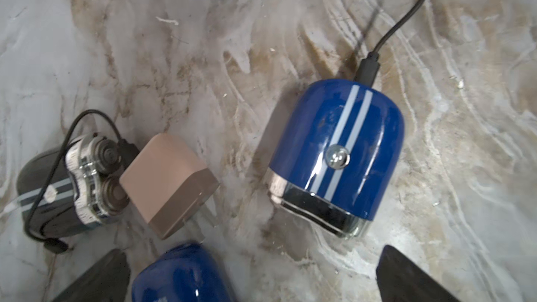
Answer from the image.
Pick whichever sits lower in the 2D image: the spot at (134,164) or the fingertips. The fingertips
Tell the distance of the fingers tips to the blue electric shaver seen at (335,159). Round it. Approx. 0.05 m
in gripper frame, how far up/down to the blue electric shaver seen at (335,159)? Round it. 0.02 m up
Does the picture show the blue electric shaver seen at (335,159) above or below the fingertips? Above
